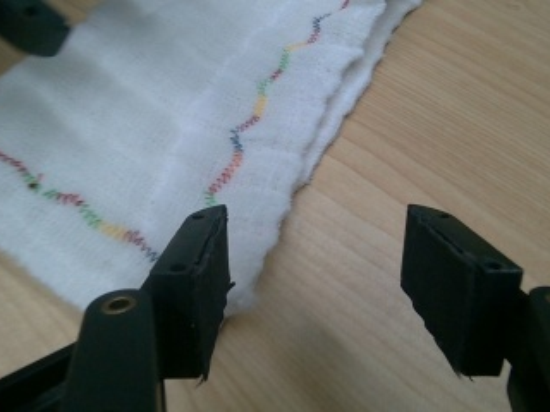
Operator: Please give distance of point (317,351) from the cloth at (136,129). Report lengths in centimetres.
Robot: 12.3 cm
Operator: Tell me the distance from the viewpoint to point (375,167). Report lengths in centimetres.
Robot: 17.0 cm
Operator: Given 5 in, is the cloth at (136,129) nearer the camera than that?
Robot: no
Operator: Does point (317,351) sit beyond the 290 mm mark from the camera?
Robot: no
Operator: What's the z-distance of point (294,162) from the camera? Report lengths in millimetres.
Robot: 162 mm
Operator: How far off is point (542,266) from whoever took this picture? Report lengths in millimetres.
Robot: 150 mm
